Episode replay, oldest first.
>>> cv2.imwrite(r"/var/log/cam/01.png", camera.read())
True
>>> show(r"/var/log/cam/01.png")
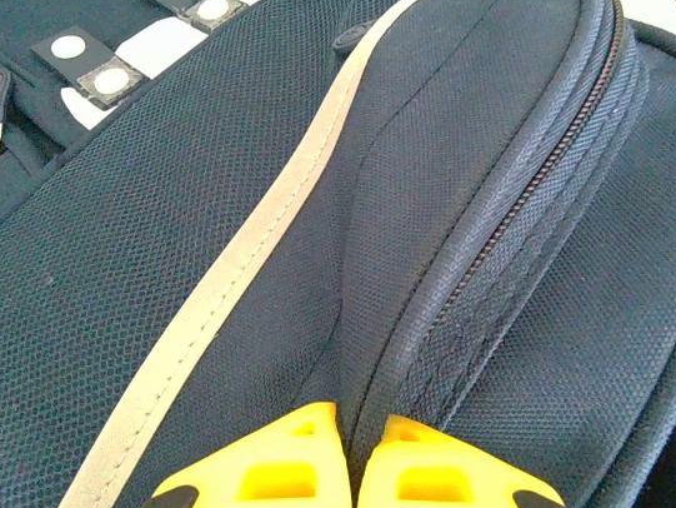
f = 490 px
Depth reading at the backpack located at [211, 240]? 13.0 centimetres
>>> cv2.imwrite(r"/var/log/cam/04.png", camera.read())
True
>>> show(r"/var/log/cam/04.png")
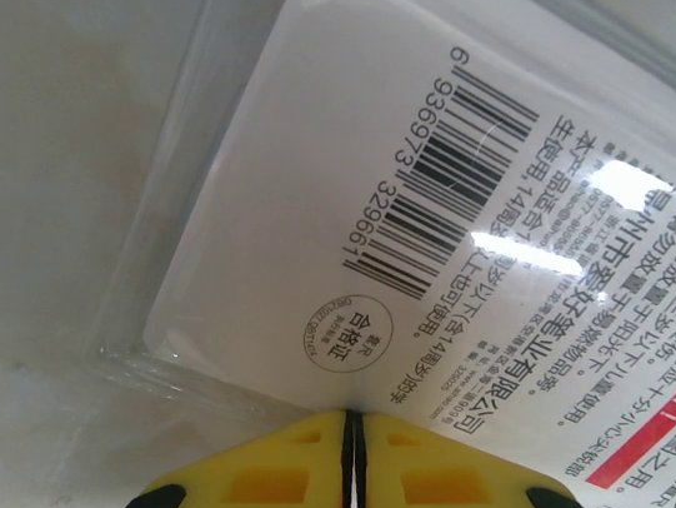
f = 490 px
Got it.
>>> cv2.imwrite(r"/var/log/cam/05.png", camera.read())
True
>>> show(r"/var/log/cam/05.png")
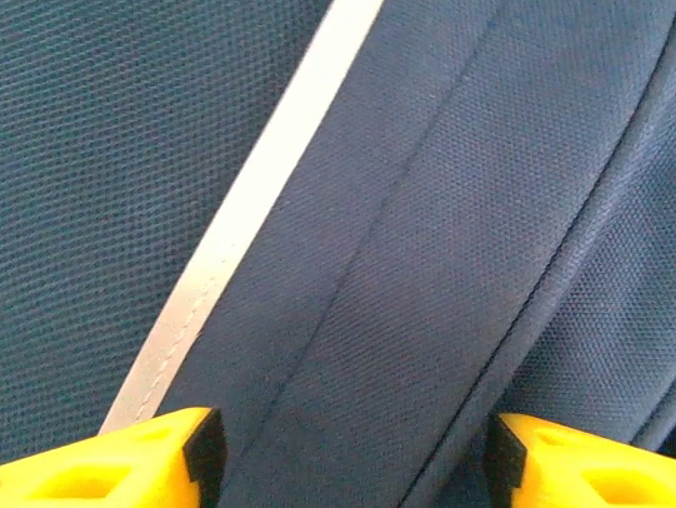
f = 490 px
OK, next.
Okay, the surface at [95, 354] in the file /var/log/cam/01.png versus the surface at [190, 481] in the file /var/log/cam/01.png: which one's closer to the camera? The surface at [190, 481] in the file /var/log/cam/01.png
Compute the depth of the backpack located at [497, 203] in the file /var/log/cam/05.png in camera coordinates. 9.7 centimetres
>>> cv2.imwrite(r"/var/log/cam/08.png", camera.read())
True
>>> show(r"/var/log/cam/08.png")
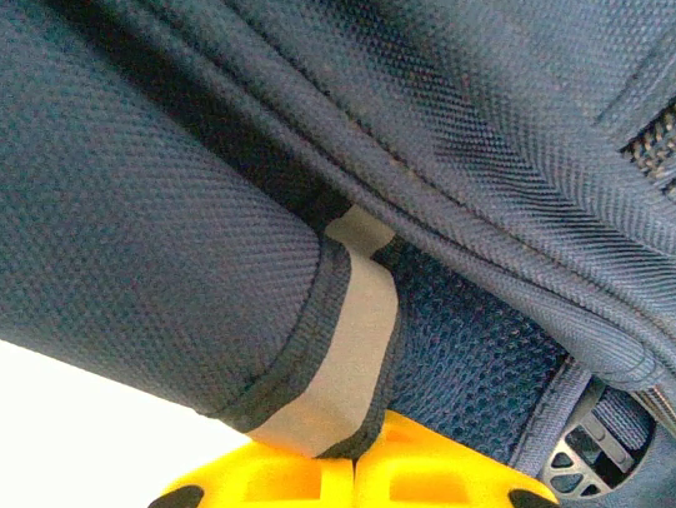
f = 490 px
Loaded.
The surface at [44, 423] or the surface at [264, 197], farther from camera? The surface at [44, 423]
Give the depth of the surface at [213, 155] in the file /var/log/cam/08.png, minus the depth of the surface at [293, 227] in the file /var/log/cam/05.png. -4.0 centimetres
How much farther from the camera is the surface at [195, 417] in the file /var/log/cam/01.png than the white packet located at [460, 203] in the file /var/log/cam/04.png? 3.1 centimetres
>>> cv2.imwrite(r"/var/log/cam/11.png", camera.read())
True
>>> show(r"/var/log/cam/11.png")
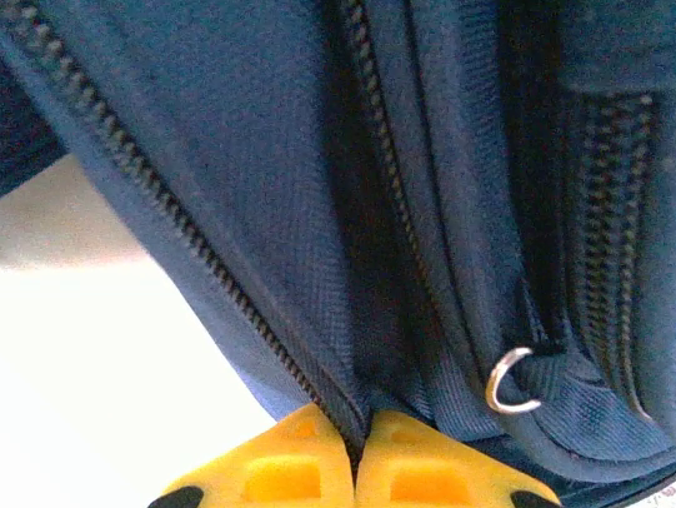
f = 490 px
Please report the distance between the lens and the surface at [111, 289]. 11.2 centimetres
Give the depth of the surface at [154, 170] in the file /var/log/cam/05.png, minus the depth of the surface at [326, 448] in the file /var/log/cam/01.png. 3.3 centimetres
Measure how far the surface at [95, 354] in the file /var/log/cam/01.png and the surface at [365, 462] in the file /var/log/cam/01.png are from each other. 8.1 centimetres
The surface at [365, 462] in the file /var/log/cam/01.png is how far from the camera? 7.2 centimetres
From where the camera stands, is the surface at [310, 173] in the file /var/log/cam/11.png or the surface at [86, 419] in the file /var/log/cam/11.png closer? The surface at [310, 173] in the file /var/log/cam/11.png
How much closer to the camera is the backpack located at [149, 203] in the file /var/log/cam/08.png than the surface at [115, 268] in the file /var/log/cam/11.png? 5.6 centimetres
